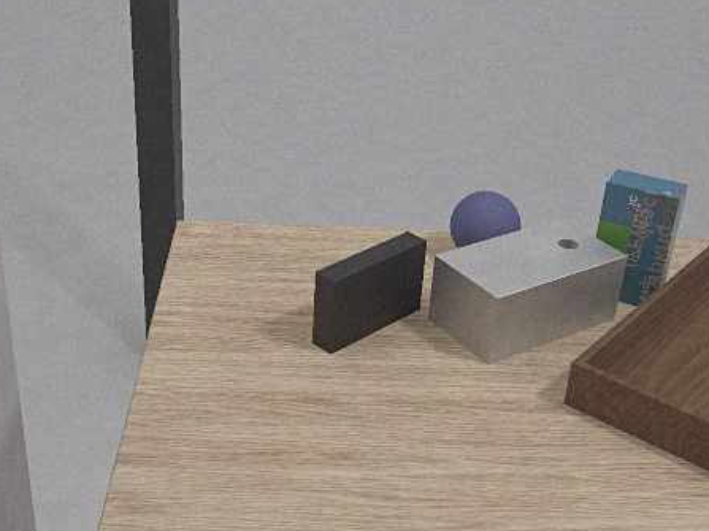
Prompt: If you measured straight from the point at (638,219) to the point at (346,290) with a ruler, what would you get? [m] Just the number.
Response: 0.270

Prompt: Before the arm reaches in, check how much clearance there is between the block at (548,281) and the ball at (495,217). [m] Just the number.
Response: 0.032

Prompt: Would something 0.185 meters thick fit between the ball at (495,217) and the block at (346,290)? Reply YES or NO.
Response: NO

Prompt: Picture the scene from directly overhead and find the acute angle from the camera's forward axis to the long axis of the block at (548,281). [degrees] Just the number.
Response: 54

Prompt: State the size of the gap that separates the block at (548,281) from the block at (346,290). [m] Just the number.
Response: 0.015

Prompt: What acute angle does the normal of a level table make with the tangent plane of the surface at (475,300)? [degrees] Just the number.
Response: 0

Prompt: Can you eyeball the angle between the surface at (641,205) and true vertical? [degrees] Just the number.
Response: 0

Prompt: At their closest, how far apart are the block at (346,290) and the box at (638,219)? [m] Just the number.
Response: 0.159

